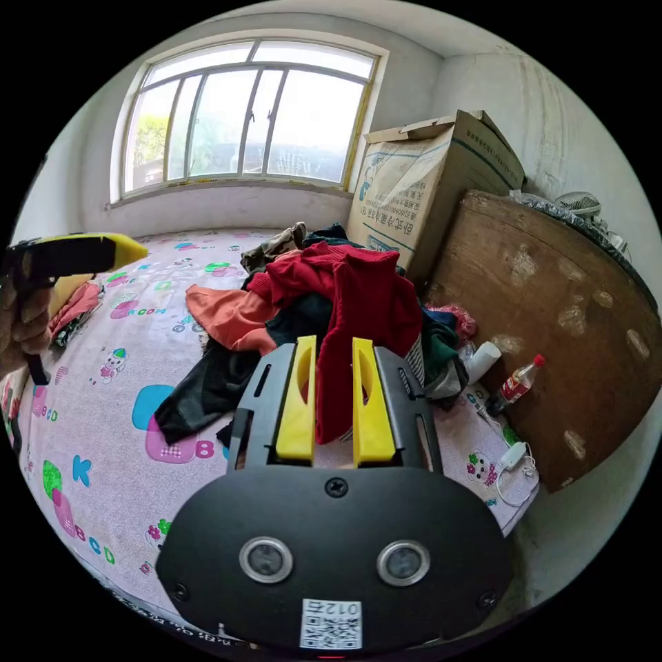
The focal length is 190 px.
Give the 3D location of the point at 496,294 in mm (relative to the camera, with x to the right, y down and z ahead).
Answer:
(718, -179, 631)

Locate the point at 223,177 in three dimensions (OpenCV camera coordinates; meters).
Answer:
(-1.234, -1.858, 1.605)

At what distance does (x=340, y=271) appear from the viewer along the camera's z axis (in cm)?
37.0

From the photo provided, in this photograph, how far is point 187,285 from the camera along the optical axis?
893 millimetres

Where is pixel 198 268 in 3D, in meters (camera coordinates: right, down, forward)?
(-0.860, -0.445, 1.064)

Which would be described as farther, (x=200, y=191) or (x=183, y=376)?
(x=200, y=191)

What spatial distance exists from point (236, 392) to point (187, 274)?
0.984 m

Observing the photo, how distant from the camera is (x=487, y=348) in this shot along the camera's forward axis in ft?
2.052

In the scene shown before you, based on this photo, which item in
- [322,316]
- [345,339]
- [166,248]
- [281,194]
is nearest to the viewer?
[345,339]

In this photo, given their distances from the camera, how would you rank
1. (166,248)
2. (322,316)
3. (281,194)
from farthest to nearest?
1. (281,194)
2. (166,248)
3. (322,316)

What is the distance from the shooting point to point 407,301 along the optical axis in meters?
0.488

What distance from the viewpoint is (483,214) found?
61.7 centimetres

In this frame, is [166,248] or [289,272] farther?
[166,248]

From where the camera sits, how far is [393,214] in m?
1.053

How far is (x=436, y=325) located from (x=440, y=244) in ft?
1.869

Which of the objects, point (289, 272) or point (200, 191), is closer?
point (289, 272)

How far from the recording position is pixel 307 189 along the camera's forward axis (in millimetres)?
1834

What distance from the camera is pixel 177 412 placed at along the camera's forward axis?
1.345 feet

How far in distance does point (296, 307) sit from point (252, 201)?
6.605 feet

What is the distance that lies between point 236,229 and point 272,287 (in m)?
1.915

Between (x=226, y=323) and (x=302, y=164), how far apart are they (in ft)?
7.874

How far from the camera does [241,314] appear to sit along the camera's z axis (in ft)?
1.934

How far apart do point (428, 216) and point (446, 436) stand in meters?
1.018
